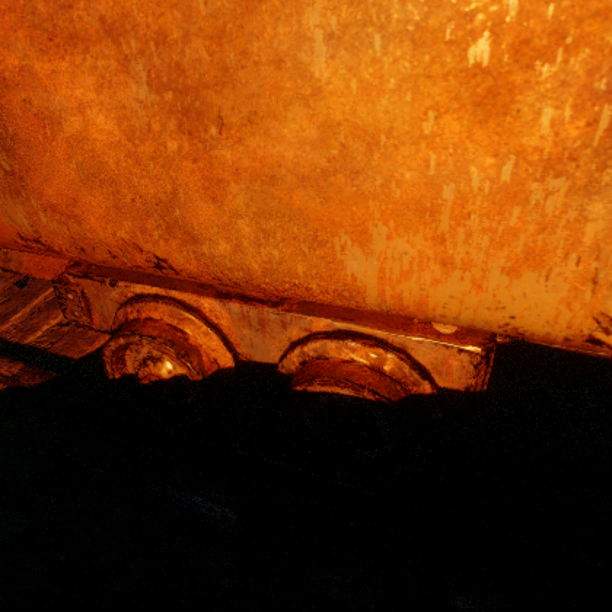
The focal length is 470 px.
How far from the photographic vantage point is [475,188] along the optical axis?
64 cm

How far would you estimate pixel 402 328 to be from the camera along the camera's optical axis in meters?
1.17

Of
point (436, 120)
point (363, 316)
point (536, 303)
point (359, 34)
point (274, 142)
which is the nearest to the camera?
point (359, 34)

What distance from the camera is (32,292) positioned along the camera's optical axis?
2.17 m

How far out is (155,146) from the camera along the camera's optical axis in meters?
0.74

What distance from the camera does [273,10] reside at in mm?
565

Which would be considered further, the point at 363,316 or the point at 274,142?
the point at 363,316

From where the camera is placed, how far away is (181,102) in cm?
68

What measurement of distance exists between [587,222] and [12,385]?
1825mm

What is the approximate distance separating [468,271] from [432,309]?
10cm

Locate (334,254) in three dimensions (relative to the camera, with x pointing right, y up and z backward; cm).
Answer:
(4, 9, -77)

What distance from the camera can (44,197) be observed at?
89cm

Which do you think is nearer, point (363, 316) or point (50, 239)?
point (50, 239)

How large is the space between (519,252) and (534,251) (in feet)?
0.06

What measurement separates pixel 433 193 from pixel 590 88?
8.3 inches

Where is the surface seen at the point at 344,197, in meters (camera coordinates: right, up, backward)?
(0.06, 0.17, -0.70)

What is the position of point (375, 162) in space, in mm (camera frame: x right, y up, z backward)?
(98, 207, -656)

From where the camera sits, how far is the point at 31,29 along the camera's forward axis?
26.5 inches

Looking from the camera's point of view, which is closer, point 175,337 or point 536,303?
point 536,303

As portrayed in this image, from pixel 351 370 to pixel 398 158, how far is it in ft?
1.98

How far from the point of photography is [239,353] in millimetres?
1386

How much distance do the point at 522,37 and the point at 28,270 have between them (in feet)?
4.30

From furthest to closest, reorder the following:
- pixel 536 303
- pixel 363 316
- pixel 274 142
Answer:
pixel 363 316 > pixel 536 303 > pixel 274 142
